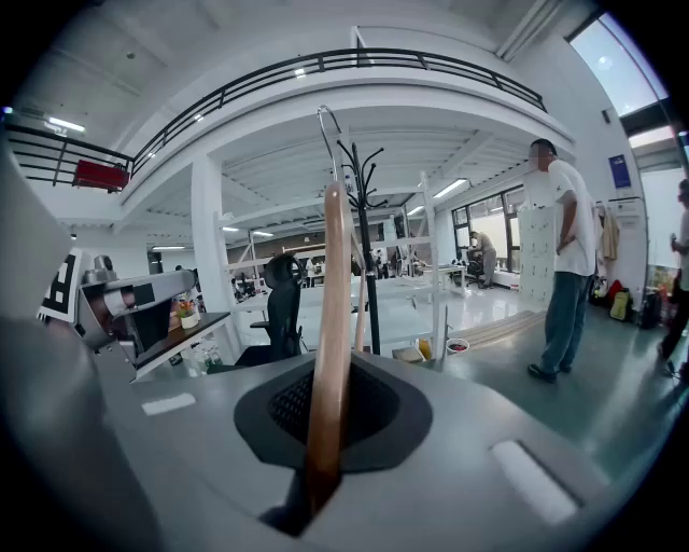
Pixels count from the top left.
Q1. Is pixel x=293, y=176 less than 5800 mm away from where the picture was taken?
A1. Yes

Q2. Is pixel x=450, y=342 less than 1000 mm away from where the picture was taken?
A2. No

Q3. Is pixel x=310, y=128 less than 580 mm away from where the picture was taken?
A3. No

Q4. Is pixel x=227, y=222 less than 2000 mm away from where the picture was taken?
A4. Yes

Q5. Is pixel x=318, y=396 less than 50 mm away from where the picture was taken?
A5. No

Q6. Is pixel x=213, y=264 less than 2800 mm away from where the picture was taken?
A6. Yes

